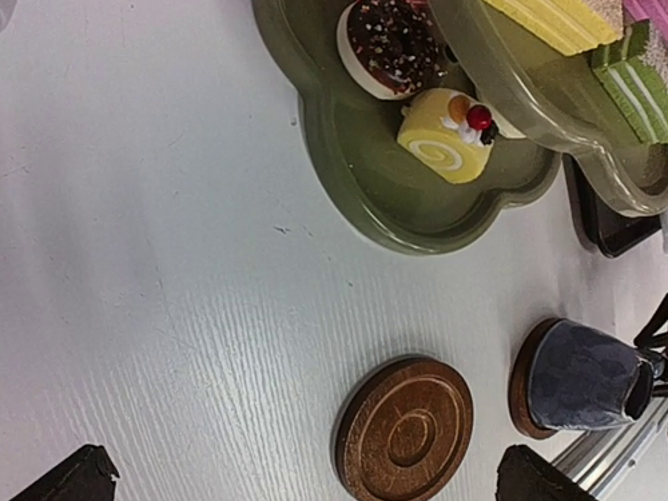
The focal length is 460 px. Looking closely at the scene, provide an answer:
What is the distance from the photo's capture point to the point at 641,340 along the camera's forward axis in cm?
32.3

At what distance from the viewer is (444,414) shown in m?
0.296

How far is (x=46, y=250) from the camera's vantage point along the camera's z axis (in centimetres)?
18.7

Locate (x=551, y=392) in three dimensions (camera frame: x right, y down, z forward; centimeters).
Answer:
(17.2, 11.2, 32.2)

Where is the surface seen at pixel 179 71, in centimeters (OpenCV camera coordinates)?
(-8.1, -9.5, 21.9)

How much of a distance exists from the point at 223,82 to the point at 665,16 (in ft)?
0.880

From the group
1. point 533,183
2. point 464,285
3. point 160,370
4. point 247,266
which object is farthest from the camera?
point 533,183

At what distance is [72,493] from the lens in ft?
0.237

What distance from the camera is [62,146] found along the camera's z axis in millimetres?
190

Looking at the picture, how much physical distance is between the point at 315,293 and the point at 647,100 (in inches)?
8.11

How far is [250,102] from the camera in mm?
239

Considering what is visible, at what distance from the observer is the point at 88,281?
197 millimetres

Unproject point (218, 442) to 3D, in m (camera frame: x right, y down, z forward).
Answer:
(-0.062, 0.105, 0.227)

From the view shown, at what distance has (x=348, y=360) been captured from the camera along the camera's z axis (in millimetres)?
268

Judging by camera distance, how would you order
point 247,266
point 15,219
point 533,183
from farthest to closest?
point 533,183 > point 247,266 > point 15,219

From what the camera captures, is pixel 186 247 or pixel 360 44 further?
pixel 360 44

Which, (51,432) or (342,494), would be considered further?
(342,494)

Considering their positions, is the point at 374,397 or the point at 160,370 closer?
the point at 160,370

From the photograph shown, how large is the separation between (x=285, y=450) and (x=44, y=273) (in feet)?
0.537

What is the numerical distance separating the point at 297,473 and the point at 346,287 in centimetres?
11.6

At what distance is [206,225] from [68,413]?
0.121m

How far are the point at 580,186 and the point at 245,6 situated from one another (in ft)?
1.094

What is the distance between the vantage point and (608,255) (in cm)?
39.1
